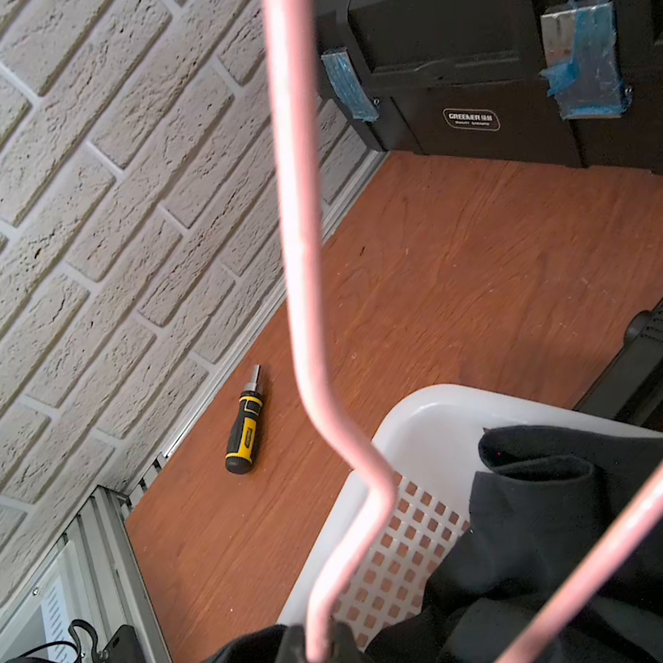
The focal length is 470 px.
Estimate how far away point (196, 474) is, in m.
0.532
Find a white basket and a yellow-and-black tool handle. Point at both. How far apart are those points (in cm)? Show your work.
White basket: at (430, 432), depth ≈ 26.2 cm
Yellow-and-black tool handle: at (244, 437), depth ≈ 47.4 cm
Offset in the image plane ≈ 14.1 cm
Depth offset = 47.4 − 26.2 = 21.2 cm
Total distance = √(offset in the image plane² + depth offset²) = √(14.1² + 21.2²) = 25.5 cm
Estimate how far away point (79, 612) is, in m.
0.539
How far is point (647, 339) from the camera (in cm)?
27.0
